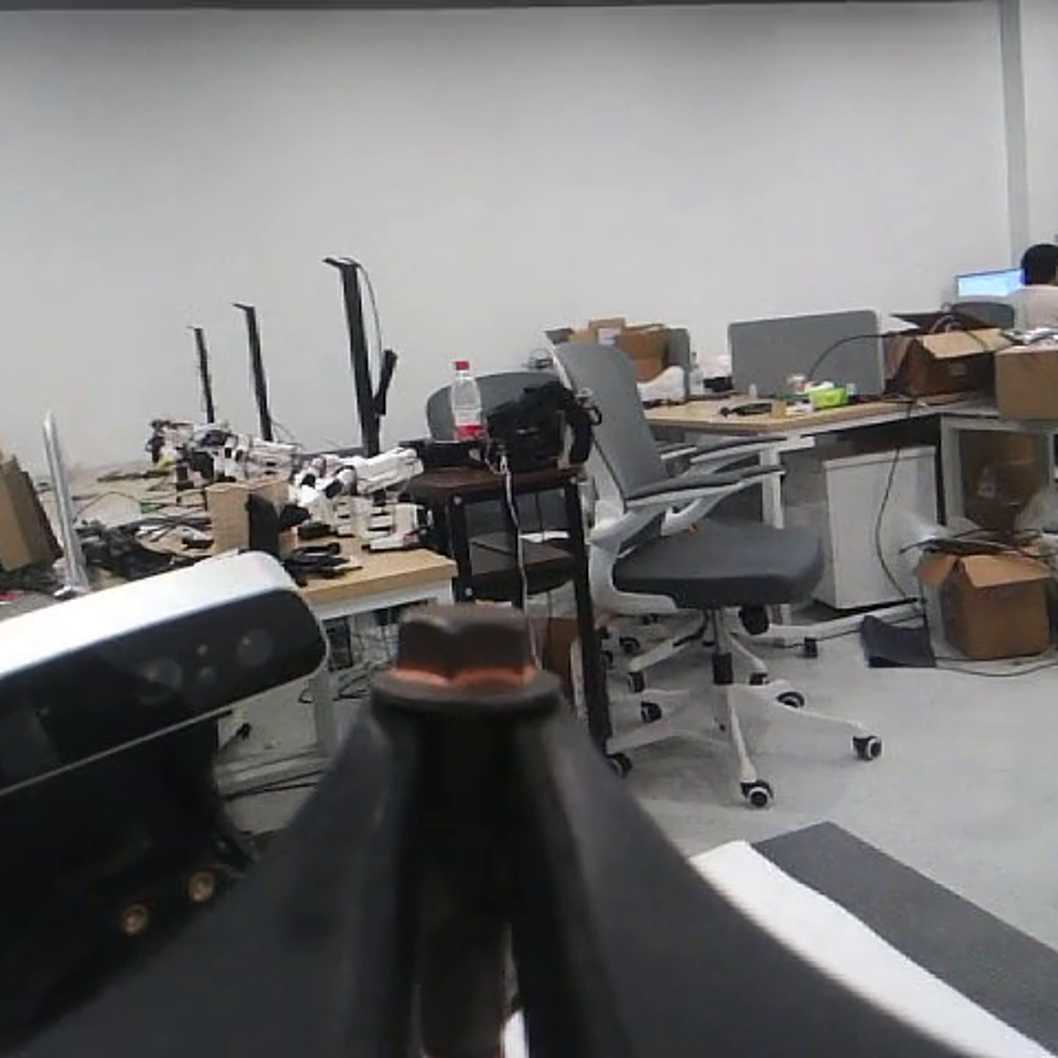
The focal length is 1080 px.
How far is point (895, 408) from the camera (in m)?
3.45
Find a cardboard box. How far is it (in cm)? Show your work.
Position in the image: (931, 362)
Edges: (941, 393), (950, 332)
Apparent span = sqrt((950 - 941)^2 + (393 - 332)^2) = 62 px
Physical span ≈ 20.7 cm
Distance = focal length * physical span / apparent span = 1080 * 20.7 / 62 = 360.6 cm
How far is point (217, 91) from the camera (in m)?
4.38
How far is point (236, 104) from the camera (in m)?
4.40
